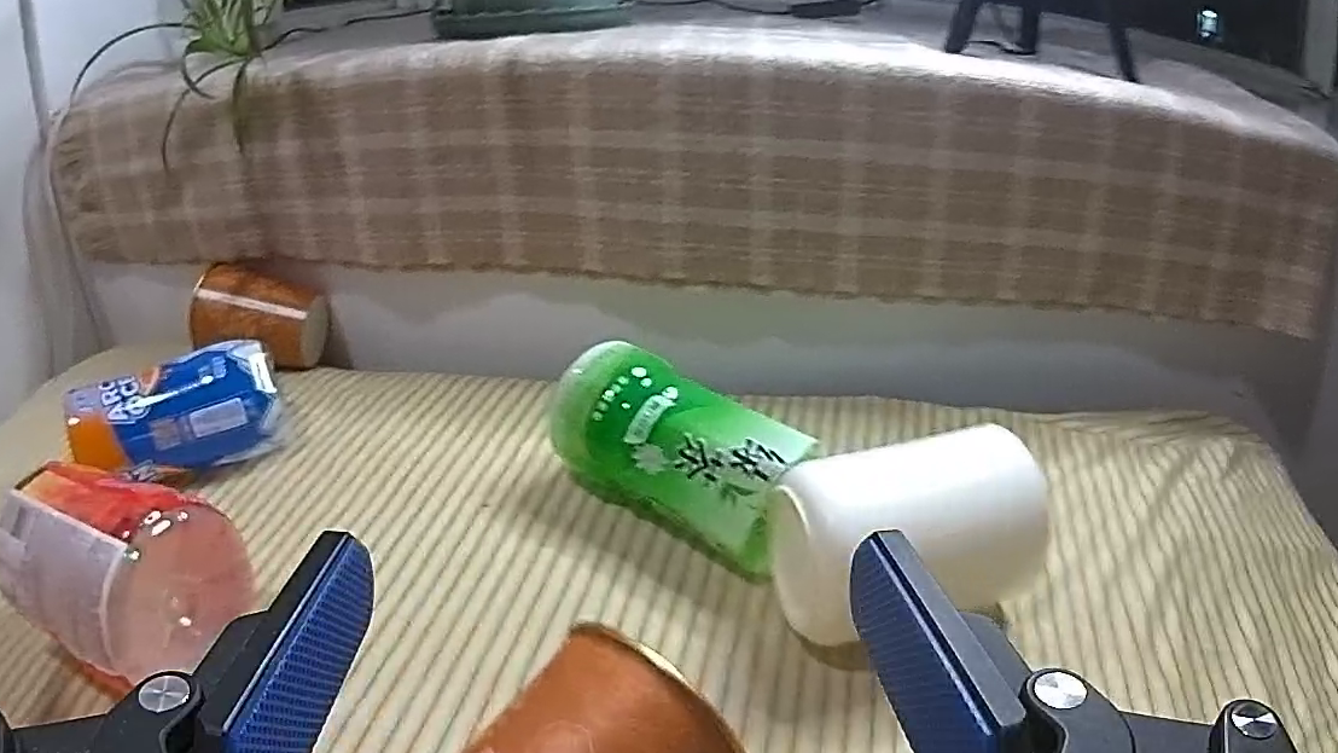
Q: Pick right or left: where is the green bottle relative to the white cup in the photo?
[A] right [B] left
A: B
Q: Looking at this image, is the green bottle too wide for a gripper whose fingers open to 1 inch?
[A] No [B] Yes
A: B
